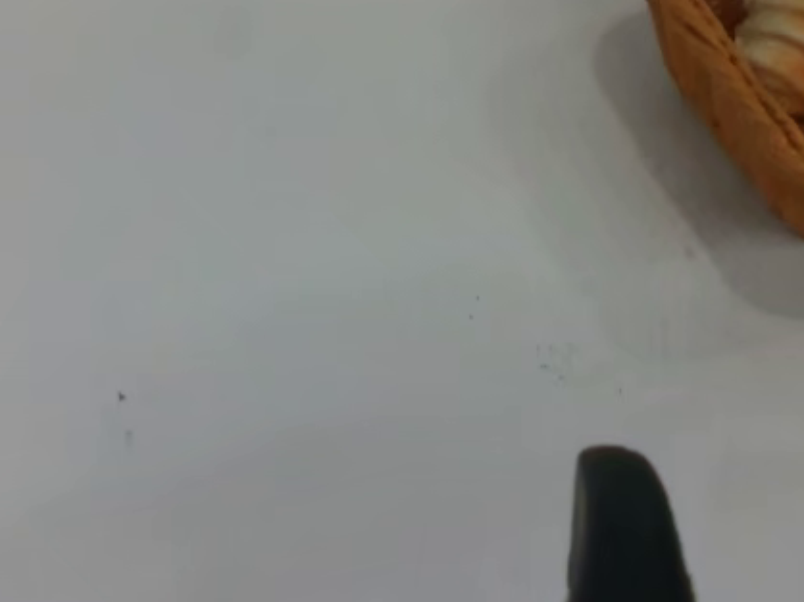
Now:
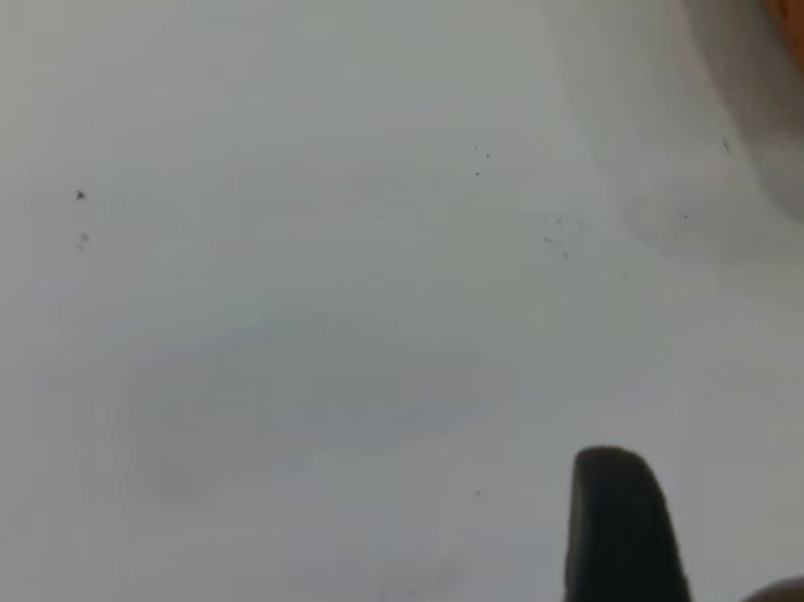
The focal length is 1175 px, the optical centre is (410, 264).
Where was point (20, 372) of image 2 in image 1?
[86, 569]
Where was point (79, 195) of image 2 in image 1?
[117, 397]
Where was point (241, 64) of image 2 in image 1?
[243, 253]
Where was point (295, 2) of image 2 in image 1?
[283, 190]
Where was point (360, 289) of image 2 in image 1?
[380, 441]
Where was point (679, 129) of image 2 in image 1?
[644, 246]
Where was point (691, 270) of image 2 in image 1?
[676, 373]
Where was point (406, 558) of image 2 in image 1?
out of view
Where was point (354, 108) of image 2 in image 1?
[350, 276]
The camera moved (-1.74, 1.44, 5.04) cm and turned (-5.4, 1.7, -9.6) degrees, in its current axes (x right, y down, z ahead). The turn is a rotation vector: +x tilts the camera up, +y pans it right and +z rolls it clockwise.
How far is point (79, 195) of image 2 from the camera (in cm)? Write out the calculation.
Same point in image 1: (117, 397)
Lens distortion: small
Without the rotation = (117, 397) rotated by (5.4, -1.7, 9.6) degrees = (72, 233)
Shift in y = 233 - 195 = 38 px
Pixels from centre = 233 - 264 = -31 px
Depth = (focal length × move down - pixels from centre × move ahead) / shift = (1175 × 1.44 - (-31) × 5.04) / 38 = (1692 - (-156.24)) / 38 = 1848.24 / 38 = 48.6 cm
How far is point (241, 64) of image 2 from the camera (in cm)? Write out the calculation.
Same point in image 1: (243, 253)
Lens distortion: small
Without the rotation = (243, 253) rotated by (5.4, -1.7, 9.6) degrees = (220, 111)
Shift in y = 111 - 64 = 47 px
Pixels from centre = 111 - 264 = -153 px
Depth = (focal length × move down - pixels from centre × move ahead) / shift = (1175 × 1.44 - (-153) × 5.04) / 47 = (1692 - (-771.12)) / 47 = 2463.12 / 47 = 52.4 cm
